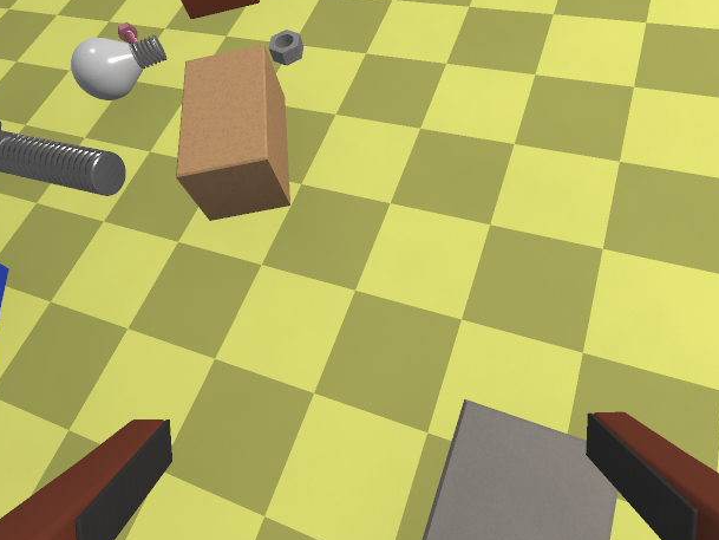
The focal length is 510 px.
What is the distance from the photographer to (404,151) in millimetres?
233

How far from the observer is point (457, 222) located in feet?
0.692

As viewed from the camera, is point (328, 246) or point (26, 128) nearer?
point (328, 246)

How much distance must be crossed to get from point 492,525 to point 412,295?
3.48 inches

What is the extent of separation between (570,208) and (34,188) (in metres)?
0.260

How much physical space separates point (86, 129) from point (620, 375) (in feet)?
0.926

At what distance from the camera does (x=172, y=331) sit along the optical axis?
0.210 meters

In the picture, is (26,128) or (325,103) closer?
(325,103)

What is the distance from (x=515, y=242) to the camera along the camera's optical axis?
0.664ft

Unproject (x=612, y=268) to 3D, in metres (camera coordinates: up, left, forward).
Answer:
(0.001, -0.096, 0.191)

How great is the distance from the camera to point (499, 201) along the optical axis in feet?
0.697

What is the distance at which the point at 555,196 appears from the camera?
20.9 centimetres

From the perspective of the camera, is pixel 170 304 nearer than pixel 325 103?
Yes

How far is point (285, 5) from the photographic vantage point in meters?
0.298

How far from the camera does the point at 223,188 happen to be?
213mm

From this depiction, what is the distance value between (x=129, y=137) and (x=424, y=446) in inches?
8.48

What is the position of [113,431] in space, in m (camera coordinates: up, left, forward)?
(-0.062, 0.093, 0.194)
